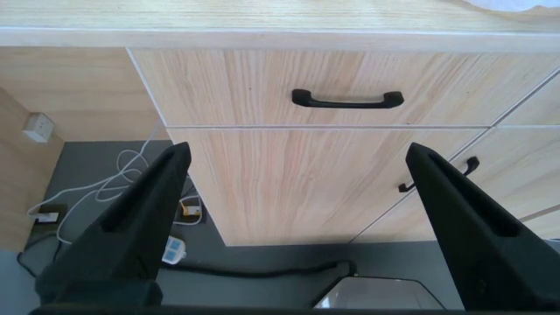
Input: The black handle at pixel (347, 105) from the point at (91, 121), distance?
(A) 115.0cm
(B) 42.3cm
(C) 69.8cm
(D) 189.6cm
Output: A
Input: From the camera, how far is the black handle at pixel (347, 105)?
(A) 59.4cm
(B) 36.4cm
(C) 158.0cm
(D) 96.9cm
Output: B
Input: What's the camera's distance to the point at (437, 184)?
(A) 20.3cm
(B) 10.8cm
Output: B
Input: what depth is the point at (319, 38) at
(A) 102.4cm
(B) 29.0cm
(C) 54.5cm
(D) 15.4cm
Output: B
Input: The point at (269, 96) is how far from the camera?
(A) 22.2cm
(B) 36.5cm
(C) 60.0cm
Output: B
Input: Kindly provide the distance between the point at (437, 184) and the point at (154, 40).
(A) 28.0cm
(B) 47.0cm
Output: A
Input: Guess how far the point at (80, 273) is from the lens.
(A) 6.8cm
(B) 14.7cm
(C) 1.4cm
(D) 3.1cm
Output: A
